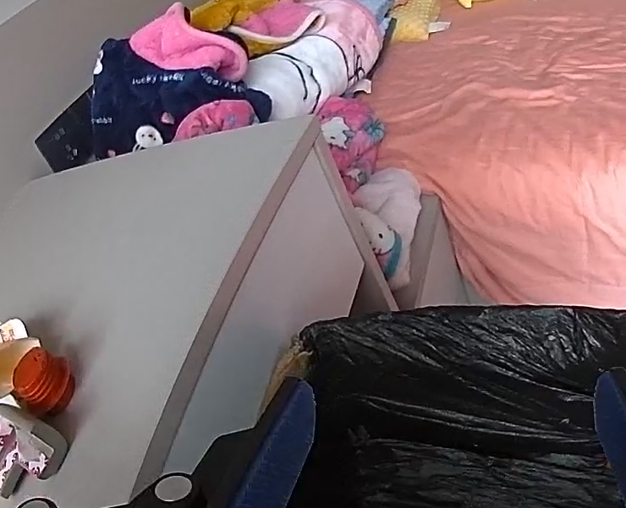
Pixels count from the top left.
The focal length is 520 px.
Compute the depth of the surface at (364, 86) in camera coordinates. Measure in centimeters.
102.1 centimeters

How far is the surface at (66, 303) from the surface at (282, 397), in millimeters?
352 millimeters

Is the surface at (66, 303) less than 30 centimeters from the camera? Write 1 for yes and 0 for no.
0

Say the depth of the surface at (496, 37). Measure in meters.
1.074 meters

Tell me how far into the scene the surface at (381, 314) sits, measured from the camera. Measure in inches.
14.5 inches

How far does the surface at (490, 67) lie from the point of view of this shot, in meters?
0.977 meters

